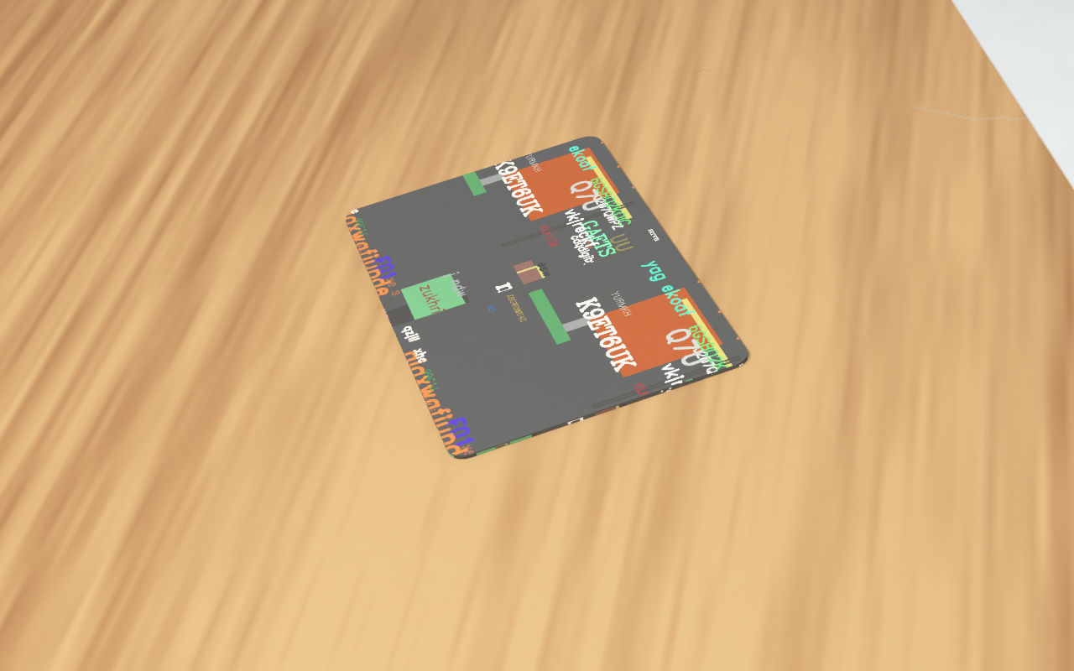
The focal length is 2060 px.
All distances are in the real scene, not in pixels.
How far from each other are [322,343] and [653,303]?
0.061 metres

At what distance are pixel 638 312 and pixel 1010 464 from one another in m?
0.077

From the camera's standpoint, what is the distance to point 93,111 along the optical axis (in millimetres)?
467

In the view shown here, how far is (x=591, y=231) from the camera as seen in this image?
1.278ft

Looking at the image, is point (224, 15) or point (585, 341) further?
point (224, 15)

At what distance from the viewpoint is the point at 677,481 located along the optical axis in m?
0.329

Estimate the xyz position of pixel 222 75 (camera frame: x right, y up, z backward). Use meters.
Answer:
(-0.072, 0.059, -0.470)

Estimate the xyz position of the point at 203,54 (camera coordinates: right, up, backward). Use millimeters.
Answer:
(-78, 65, -480)

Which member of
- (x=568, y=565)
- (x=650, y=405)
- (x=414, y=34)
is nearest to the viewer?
(x=568, y=565)

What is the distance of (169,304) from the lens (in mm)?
397

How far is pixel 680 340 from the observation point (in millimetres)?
357

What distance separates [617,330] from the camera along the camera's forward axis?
0.363 meters

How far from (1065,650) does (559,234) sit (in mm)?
141

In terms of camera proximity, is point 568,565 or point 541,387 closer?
point 568,565

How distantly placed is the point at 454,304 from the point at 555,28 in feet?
0.342

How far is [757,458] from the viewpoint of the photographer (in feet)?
1.081

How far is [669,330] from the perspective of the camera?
1.181 ft
